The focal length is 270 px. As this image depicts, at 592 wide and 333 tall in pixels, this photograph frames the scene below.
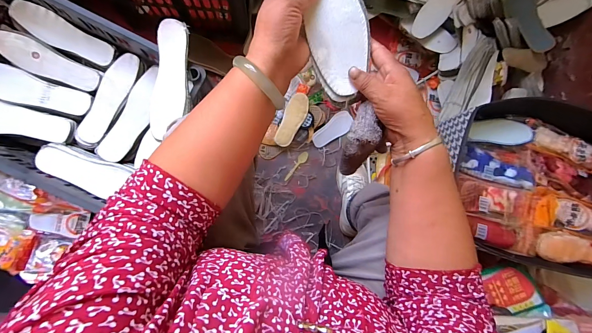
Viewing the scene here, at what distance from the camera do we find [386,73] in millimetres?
325

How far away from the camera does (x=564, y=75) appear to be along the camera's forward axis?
0.897 m

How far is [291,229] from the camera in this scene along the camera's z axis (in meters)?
0.815

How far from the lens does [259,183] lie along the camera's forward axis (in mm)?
820

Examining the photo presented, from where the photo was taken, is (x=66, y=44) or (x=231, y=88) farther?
(x=66, y=44)

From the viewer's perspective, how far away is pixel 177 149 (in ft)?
0.912

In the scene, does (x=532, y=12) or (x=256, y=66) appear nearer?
(x=256, y=66)

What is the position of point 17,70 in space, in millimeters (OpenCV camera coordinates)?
(-607, -209, 597)

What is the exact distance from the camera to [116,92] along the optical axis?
24.61 inches

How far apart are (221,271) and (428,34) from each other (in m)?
0.836

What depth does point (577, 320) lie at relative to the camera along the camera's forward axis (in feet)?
1.731

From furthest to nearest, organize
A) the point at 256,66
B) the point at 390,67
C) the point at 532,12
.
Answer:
the point at 532,12 > the point at 390,67 > the point at 256,66

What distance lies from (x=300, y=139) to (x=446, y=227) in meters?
0.563

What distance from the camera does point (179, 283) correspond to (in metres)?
0.244

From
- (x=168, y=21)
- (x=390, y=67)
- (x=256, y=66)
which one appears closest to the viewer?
(x=256, y=66)

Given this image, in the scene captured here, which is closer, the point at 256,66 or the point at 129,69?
the point at 256,66

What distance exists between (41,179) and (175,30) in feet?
1.261

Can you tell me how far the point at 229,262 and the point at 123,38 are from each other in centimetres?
57.0

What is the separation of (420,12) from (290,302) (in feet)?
2.772

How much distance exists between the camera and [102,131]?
2.036 ft

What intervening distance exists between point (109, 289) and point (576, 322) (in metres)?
0.784

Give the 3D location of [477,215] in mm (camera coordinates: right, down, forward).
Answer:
(405, 110, 612)

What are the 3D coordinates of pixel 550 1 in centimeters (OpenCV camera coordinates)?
(76.8, -50.1, 82.7)
